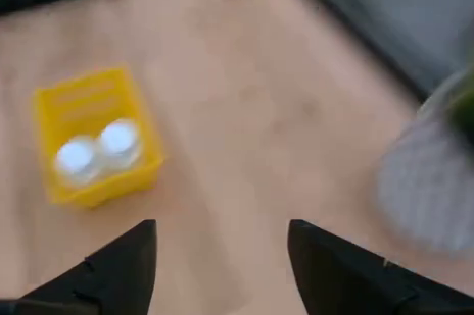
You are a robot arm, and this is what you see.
A gripper closing on the bottle at (119, 142) needs an opening of about 1.6 in.
In terms of distance to the camera, between the bottle at (119, 142) and the yellow basket at (87, 102) the larger belongs to the yellow basket.
